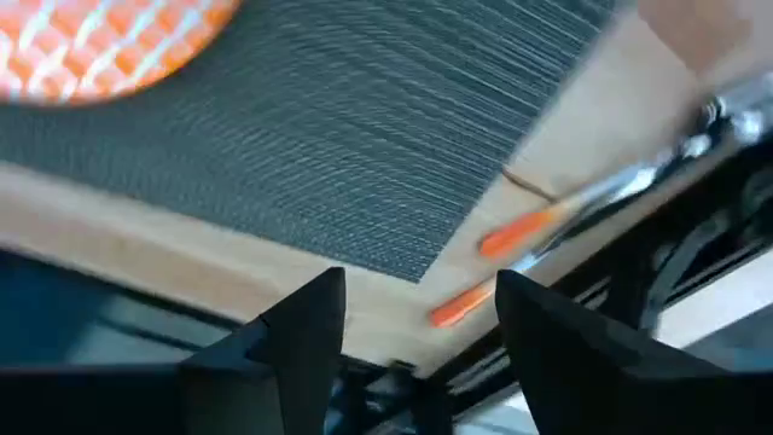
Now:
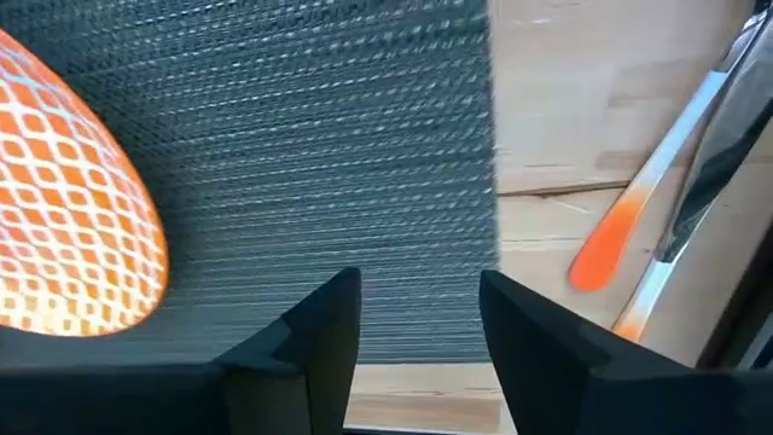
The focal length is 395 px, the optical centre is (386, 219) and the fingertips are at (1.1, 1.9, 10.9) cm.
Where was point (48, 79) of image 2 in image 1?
out of view
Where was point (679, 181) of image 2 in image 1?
[574, 215]
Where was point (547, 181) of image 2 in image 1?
[525, 175]
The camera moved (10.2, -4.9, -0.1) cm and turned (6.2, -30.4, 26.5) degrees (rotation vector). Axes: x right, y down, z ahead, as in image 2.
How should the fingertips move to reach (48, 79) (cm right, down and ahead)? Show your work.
Same point in image 1: out of view, so can't triangulate
Depth by eye ≈ 16.0 cm
Right of the camera ≈ -13.9 cm
Down from the camera ≈ -5.8 cm
Offset = (right, down, depth) - fingertips = (-13.9, -5.8, 16.0) - (1.1, 1.9, 10.9) = (-15.0, -7.7, 5.1) cm
Would closing now pinch that exact spot? no
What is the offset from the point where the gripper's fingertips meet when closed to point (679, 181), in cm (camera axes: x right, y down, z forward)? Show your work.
Same point in image 1: (574, 215)
Lens distortion: small
Without the rotation = (574, 215) rotated by (-6.2, 30.4, -26.5) degrees = (922, 70)
Disparity in x = 922 - 679 = 243 px
Pixels from centre = 922 - 386 = 536 px
Depth = (focal length · move right - pixels from centre · move ahead) / disparity = (395 · 10.2 - 536 · (-0.1)) / 243 = (4029 - (-53.6)) / 243 = 4082.6 / 243 = 16.8 cm
Right of the camera = (x - centre x) · depth / focal length = (679 - 386) · 16.8 / 395 = 12.5 cm
Down from the camera = (y - centre y) · depth / focal length = (181 - 219) · 16.8 / 395 = -1.6 cm
Offset = (right, down, depth) - fingertips = (12.5, -1.6, 16.8) - (1.1, 1.9, 10.9) = (11.4, -3.5, 5.9) cm
Would closing now pinch that exact spot? no
